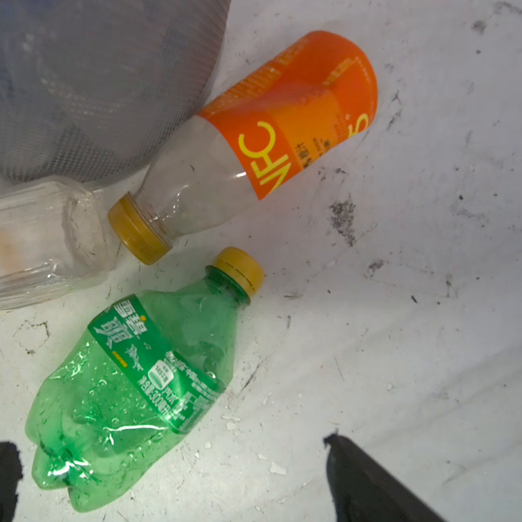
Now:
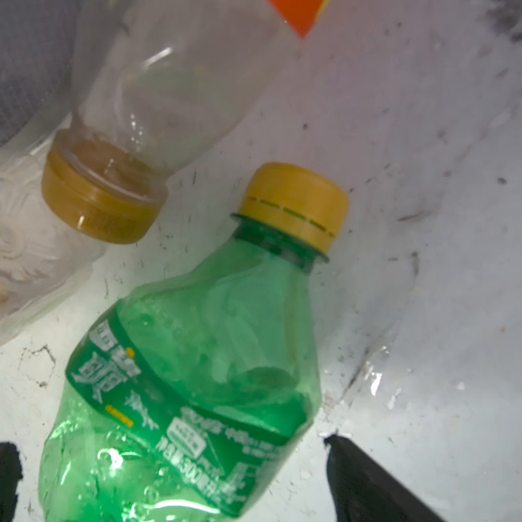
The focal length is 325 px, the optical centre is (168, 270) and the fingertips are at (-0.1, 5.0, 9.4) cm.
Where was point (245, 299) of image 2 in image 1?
[209, 307]
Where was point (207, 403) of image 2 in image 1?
[181, 352]
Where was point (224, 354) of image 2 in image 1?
[195, 331]
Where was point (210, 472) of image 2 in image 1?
[168, 398]
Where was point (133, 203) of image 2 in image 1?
[161, 241]
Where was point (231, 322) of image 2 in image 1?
[201, 315]
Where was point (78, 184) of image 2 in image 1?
[137, 221]
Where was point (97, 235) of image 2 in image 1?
[135, 252]
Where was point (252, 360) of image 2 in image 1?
[208, 338]
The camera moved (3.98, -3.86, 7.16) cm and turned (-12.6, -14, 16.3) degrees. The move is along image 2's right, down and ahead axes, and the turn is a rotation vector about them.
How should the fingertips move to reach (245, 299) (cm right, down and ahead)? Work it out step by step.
Match in image 1: (209, 307)
Lens distortion: small
Without the rotation = (209, 307) rotated by (12.6, 14, -16.3) degrees = (293, 210)
Disparity in y = 210 − 299 = -89 px
Pixels from centre = 210 − 270 = -60 px
Depth = (focal length × move down − pixels from centre × move ahead) ÷ disparity = (325 × (-3.86) − (-60) × 7.16) ÷ (-89) = (-1254.5 − (-429.6)) ÷ (-89) = -824.9 ÷ (-89) = 9.3 cm
Right of the camera = (x − centre x) × depth ÷ focal length = (245 − 168) × 9.3 ÷ 325 = 2.2 cm
Down from the camera = (y − centre y) × depth ÷ focal length = (299 − 270) × 9.3 ÷ 325 = 0.8 cm
Offset = (right, down, depth) − fingertips = (2.2, 0.8, 9.3) − (-0.1, 5.0, 9.4) = (2.3, -4.2, -0.1) cm
Between the fingers? no
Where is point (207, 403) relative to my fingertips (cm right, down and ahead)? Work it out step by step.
Match in image 1: (181, 352)
Lens distortion: small
Without the rotation = (181, 352) rotated by (12.6, 14, -16.3) degrees = (274, 263)
Disparity in y = 263 − 403 = -140 px
Pixels from centre = 263 − 270 = -7 px
Depth = (focal length × move down − pixels from centre × move ahead) ÷ disparity = (325 × (-3.86) − (-7) × 7.16) ÷ (-140) = (-1254.5 − (-50.12)) ÷ (-140) = -1204.38 ÷ (-140) = 8.6 cm
Right of the camera ≈ 1.0 cm
Down from the camera ≈ 3.3 cm
Offset = (right, down, depth) − fingertips = (1.0, 3.3, 8.6) − (-0.1, 5.0, 9.4) = (1.1, -1.7, -0.8) cm
Between the fingers? no
